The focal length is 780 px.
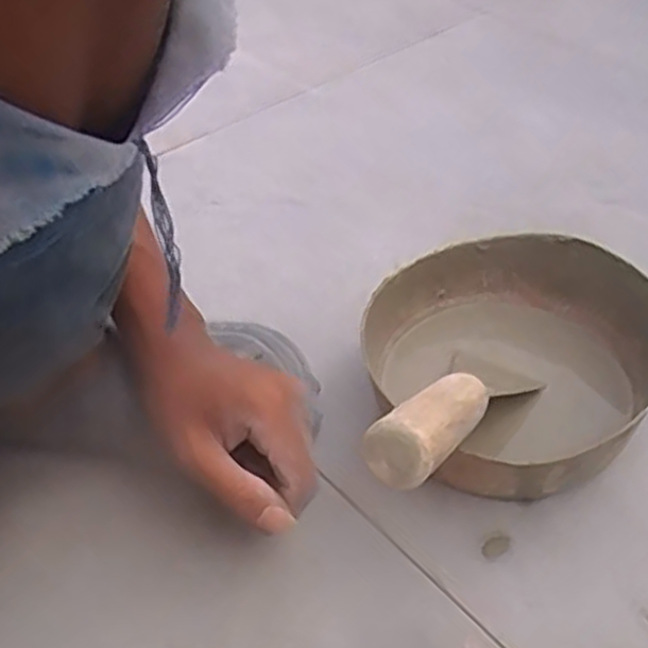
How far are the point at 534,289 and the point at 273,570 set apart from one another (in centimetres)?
26.4

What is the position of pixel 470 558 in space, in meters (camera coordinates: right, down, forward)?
(0.083, 0.133, 0.441)

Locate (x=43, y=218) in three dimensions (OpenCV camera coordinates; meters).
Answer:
(-0.082, -0.031, 0.230)

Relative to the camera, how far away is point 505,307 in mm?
556

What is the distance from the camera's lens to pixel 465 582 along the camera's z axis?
1.408 ft

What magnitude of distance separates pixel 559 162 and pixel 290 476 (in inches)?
18.33

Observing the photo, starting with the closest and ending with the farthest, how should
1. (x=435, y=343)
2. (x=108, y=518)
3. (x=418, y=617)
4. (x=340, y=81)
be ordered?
(x=418, y=617) < (x=108, y=518) < (x=435, y=343) < (x=340, y=81)

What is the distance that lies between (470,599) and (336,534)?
8.4cm

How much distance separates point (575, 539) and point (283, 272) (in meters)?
0.296

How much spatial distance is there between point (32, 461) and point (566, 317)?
365mm

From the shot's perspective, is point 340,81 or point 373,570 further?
point 340,81

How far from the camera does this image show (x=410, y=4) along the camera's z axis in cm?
95.6

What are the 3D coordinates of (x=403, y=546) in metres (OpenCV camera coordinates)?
(0.046, 0.128, 0.447)

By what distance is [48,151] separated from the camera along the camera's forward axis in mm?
228

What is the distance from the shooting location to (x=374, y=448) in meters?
0.340

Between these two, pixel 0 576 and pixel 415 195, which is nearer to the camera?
pixel 0 576

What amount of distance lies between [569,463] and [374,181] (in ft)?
1.220

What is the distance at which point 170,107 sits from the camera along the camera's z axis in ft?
0.910

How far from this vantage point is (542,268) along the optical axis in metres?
0.540

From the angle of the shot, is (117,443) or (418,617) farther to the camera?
(117,443)

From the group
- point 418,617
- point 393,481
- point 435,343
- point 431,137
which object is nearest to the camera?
point 393,481

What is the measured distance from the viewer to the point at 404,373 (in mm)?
533

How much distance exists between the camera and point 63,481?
18.96 inches
